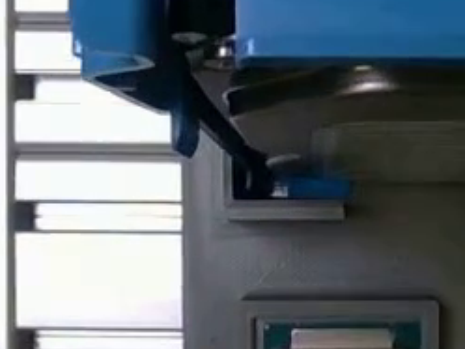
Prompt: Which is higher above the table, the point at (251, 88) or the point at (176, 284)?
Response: the point at (251, 88)

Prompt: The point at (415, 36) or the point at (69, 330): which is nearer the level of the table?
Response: the point at (69, 330)

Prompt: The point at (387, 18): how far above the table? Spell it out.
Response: six inches

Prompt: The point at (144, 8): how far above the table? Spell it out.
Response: six inches

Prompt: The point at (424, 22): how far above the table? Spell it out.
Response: six inches

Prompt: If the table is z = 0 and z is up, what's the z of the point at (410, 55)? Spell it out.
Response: six inches

